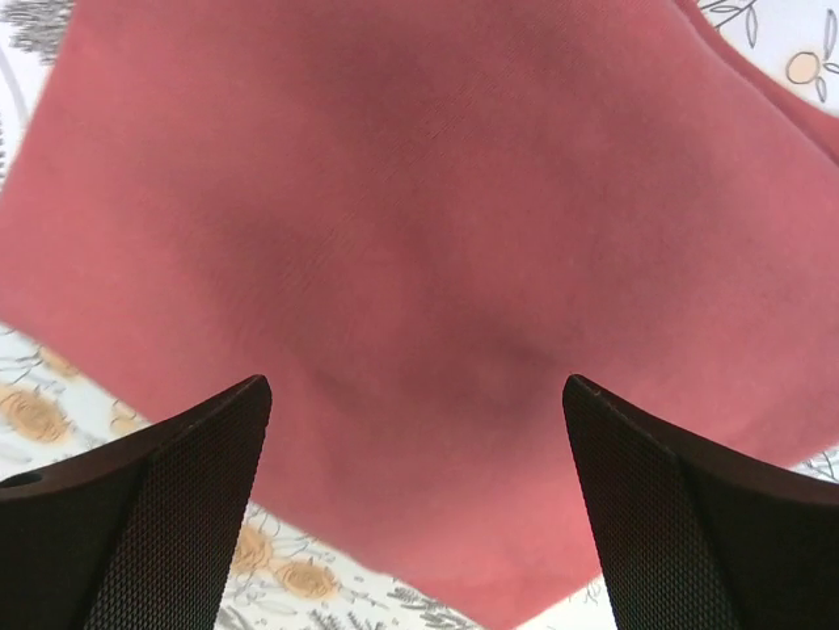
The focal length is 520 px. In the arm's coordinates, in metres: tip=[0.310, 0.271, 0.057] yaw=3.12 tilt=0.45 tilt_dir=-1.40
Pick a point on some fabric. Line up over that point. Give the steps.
Fabric: pixel (409, 210)
Spot straight below the gripper: (425, 337)
Gap right in the picture ≈ -0.005 m
Gap up in the picture ≈ 0.044 m
Picture right, in the arm's axes = (cos(yaw), sin(yaw)) = (cos(3.12), sin(3.12)) = (-1.000, 0.022)
Picture up, in the arm's axes = (-sin(yaw), cos(yaw)) = (-0.022, -1.000)
Move = gap right × picture right + gap up × picture up = -0.005 × (-1.000, 0.022) + 0.044 × (-0.022, -1.000) = (0.004, -0.044) m
Goal = tip + move = (0.310, 0.271) + (0.004, -0.044) = (0.314, 0.227) m
Length of the move = √(0.004² + (-0.044)²) = 0.044 m
Lined up already (within 0.02 m)? 0.044 ≥ 0.02, so no
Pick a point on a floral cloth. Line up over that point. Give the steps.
Floral cloth: pixel (292, 583)
Spot straight below the gripper: (425, 337)
Gap right in the picture ≈ -0.069 m
Gap up in the picture ≈ -0.150 m
Picture right, in the arm's axes = (cos(yaw), sin(yaw)) = (cos(3.12), sin(3.12)) = (-1.000, 0.022)
Picture up, in the arm's axes = (-sin(yaw), cos(yaw)) = (-0.022, -1.000)
Move = gap right × picture right + gap up × picture up = -0.069 × (-1.000, 0.022) + (-0.150) × (-0.022, -1.000) = (0.072, 0.148) m
Goal = tip + move = (0.310, 0.271) + (0.072, 0.148) = (0.382, 0.419) m
Length of the move = √(0.072² + 0.148²) = 0.165 m
Lined up already (within 0.02 m)? 0.165 ≥ 0.02, so no
